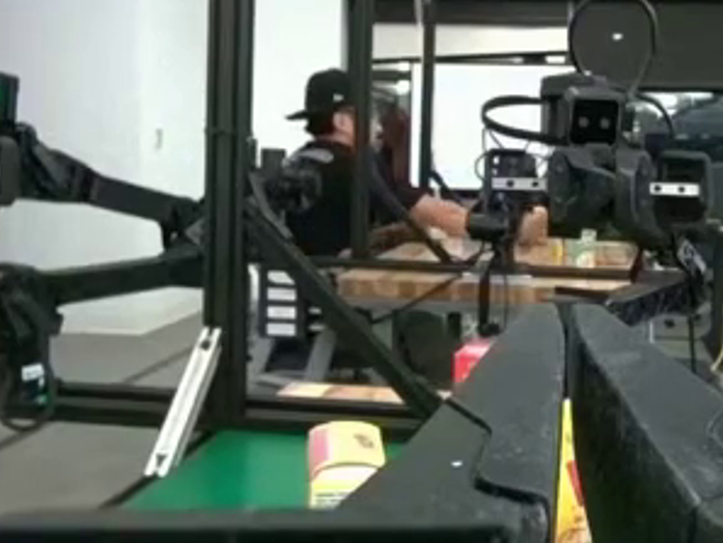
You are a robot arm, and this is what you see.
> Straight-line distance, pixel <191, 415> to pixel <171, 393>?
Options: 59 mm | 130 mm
130 mm
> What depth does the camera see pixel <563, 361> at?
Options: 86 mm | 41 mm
86 mm
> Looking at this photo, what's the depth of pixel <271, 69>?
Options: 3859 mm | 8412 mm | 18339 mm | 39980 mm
3859 mm
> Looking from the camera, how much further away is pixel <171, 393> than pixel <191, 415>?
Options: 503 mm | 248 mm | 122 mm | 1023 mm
122 mm
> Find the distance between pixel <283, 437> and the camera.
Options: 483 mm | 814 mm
814 mm
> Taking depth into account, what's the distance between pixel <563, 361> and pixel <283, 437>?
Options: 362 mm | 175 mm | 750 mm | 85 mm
750 mm
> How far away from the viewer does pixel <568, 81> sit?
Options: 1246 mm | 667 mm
667 mm
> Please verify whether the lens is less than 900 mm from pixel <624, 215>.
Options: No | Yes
Yes
